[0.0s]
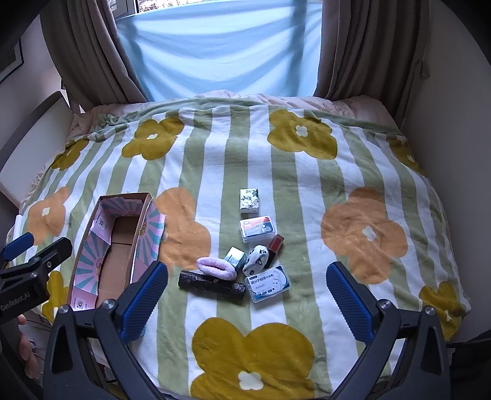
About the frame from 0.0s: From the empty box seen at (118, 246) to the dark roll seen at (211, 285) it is 28.6 cm.
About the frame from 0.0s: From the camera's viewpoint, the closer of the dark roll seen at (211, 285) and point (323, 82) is the dark roll seen at (211, 285).
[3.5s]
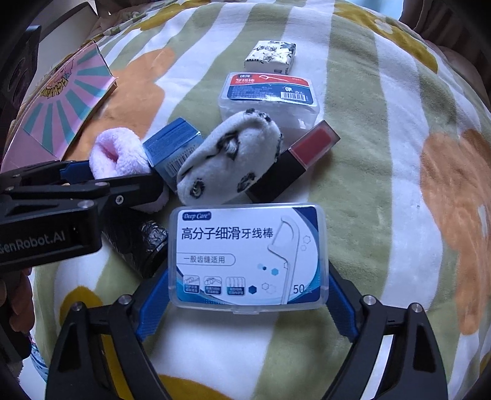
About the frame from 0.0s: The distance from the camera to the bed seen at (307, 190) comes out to 50.3 cm.
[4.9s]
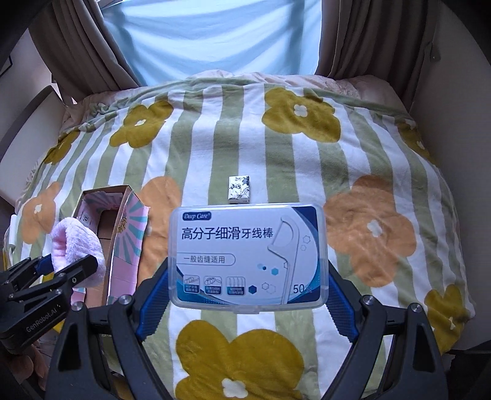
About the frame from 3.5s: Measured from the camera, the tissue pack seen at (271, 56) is 14.9 cm away.
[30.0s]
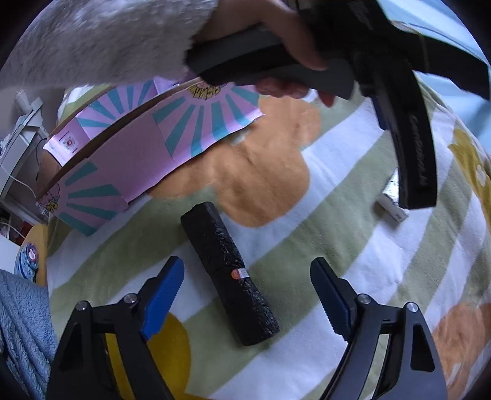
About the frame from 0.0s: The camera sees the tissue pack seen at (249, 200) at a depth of 48.1 cm.
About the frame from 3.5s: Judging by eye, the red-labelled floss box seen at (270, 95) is 12.4 cm from the camera.
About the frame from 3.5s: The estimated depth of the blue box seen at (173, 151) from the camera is 11.2 cm.
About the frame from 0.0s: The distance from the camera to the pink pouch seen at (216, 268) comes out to 37.3 cm.
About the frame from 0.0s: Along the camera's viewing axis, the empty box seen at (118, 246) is 42.1 cm out.
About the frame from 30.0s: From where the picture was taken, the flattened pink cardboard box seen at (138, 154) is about 17.2 cm away.
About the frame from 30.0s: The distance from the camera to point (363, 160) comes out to 22.4 cm.
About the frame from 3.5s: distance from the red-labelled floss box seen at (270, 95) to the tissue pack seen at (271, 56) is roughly 7.9 cm
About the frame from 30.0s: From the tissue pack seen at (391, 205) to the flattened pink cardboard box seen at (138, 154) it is 29.7 cm.
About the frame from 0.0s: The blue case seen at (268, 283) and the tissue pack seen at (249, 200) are 21.3 cm apart.
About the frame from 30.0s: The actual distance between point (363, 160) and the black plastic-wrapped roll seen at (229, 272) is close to 23.1 cm.
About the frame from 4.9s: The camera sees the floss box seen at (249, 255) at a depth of 8.9 cm.
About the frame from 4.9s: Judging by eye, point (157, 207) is 43.6 cm from the camera.
